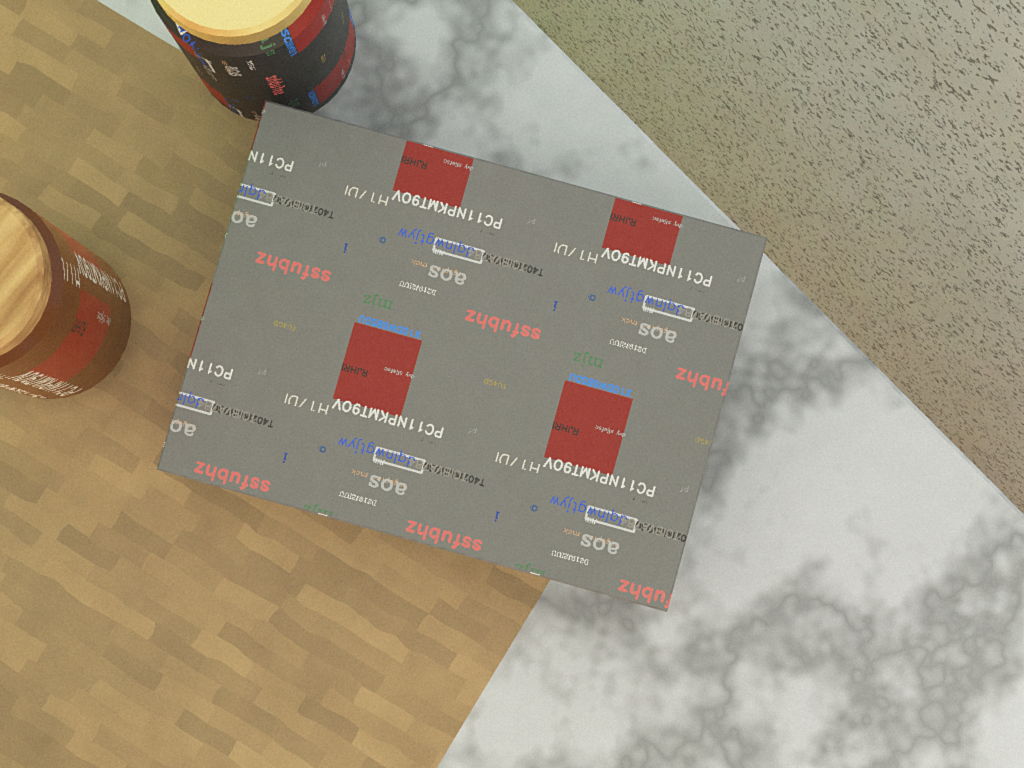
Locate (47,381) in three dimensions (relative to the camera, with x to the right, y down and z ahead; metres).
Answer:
(-0.187, -0.001, 0.737)

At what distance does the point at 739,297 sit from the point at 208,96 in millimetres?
254

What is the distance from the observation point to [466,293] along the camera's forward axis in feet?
2.439

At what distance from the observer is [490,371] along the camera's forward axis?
74.1 cm

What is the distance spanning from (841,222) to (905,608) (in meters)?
0.419

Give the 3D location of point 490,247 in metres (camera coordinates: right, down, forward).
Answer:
(-0.009, -0.056, 0.745)

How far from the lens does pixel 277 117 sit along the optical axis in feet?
2.459

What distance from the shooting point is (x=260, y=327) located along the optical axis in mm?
742

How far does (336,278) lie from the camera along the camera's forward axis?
744 millimetres

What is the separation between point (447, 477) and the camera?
0.737 m

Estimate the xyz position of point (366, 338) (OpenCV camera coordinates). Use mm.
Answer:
(-59, -18, 742)

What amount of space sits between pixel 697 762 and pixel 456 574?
0.131 meters

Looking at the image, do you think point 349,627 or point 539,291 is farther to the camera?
point 349,627

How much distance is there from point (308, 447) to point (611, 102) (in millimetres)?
211

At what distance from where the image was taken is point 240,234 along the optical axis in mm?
745

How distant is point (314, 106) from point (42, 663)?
0.268m

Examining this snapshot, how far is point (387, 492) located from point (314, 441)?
3.6cm

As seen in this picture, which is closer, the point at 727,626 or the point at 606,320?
the point at 606,320

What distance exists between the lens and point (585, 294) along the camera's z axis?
29.27 inches

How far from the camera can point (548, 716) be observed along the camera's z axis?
0.789 metres

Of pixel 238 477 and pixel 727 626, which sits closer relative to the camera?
pixel 238 477
